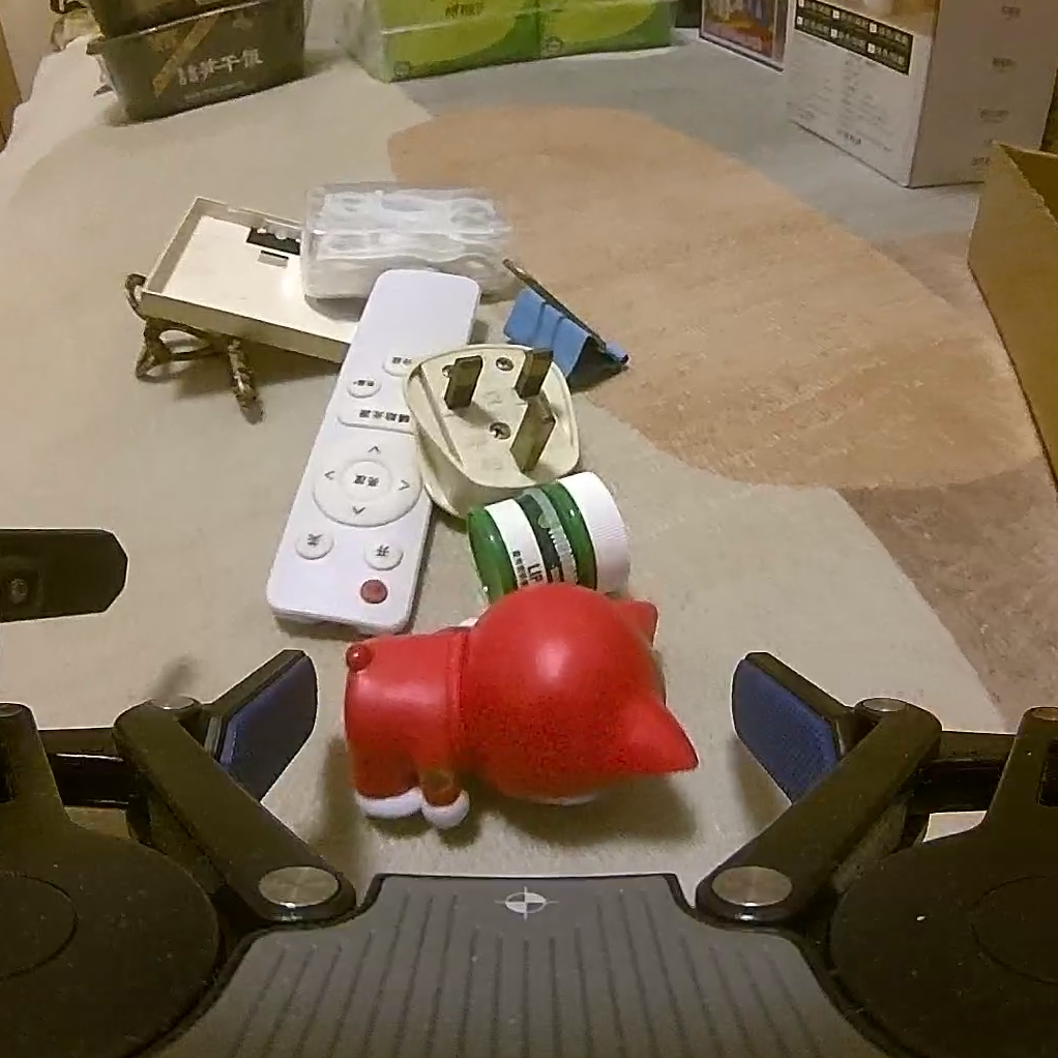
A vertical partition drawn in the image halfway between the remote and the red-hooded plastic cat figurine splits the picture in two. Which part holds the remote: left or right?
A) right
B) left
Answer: B)
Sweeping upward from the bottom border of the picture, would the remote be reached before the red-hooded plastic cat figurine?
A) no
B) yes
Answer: A)
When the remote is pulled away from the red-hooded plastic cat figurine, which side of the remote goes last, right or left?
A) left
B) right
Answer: B)
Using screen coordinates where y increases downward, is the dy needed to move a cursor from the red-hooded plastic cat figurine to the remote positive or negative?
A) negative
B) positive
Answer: A)
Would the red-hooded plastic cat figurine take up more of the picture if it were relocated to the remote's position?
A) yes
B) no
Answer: B)
